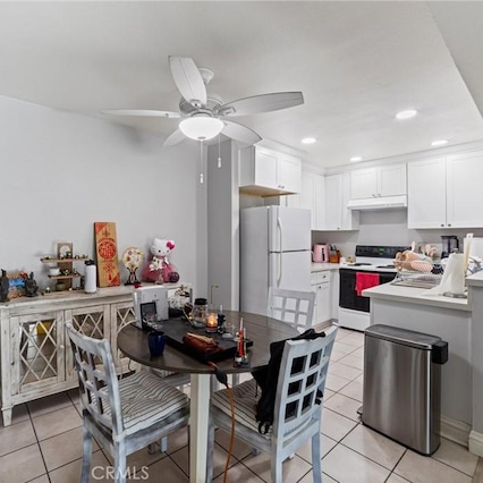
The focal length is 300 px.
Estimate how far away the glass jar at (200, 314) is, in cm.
195.2
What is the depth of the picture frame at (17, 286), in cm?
235.0
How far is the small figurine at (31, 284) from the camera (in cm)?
234.2
